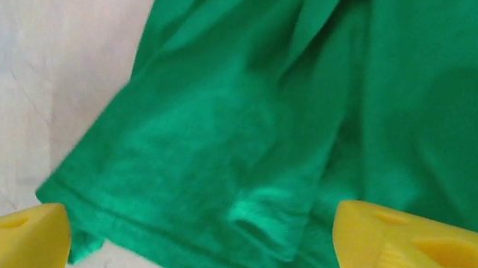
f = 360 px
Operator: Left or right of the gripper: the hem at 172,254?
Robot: Pretty sure it's left.
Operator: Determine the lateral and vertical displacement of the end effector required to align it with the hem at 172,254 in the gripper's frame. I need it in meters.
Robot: Go 0.014 meters to the left and 0.104 meters down.
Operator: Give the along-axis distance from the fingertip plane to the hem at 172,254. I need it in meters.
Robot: Approx. 0.073 meters.
